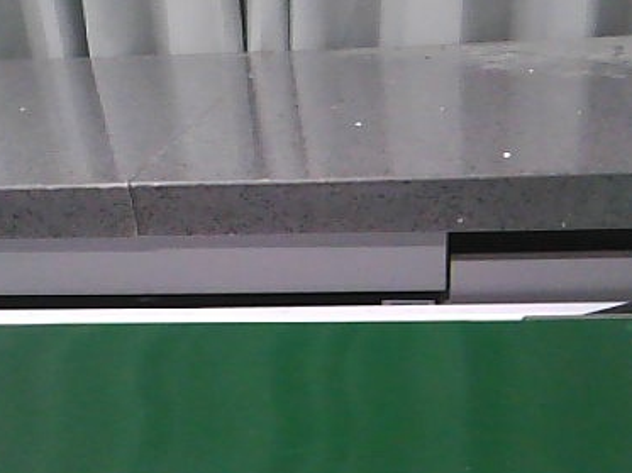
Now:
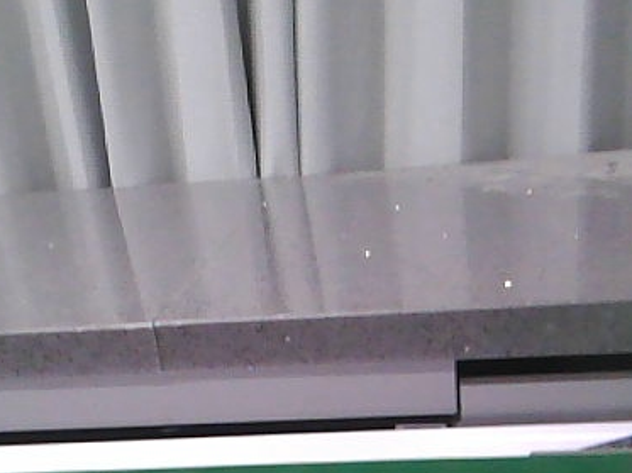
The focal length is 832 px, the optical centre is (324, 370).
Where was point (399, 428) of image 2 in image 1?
[385, 303]
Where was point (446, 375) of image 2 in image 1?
[437, 250]
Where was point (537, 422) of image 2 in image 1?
[528, 302]
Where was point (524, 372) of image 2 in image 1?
[517, 249]
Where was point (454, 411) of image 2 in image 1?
[444, 287]
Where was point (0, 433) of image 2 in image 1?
out of view
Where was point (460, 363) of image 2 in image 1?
[451, 236]
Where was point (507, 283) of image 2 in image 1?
[505, 155]
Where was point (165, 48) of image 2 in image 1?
out of view
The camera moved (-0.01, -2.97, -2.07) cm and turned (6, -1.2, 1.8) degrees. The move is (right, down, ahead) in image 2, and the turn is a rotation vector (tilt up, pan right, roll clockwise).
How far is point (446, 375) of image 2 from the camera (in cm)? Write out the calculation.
In image 1: (437, 250)
Lens distortion: small
Corrected for the turn = (437, 250) rotated by (-6, 1.2, -1.8) degrees = (451, 334)
Shift in y = 334 - 375 = -41 px
Pixels from centre = 334 - 370 = -36 px
Depth = (focal length · move down - pixels from centre · move ahead) / shift = (832 · (-2.97) - (-36) · (-2.07)) / (-41) = (-2471.04 - 74.52) / (-41) = -2545.56 / (-41) = 62.1 cm
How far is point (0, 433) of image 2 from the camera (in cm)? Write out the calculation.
In image 1: out of view, so can't triangulate
Depth ≈ 68.3 cm
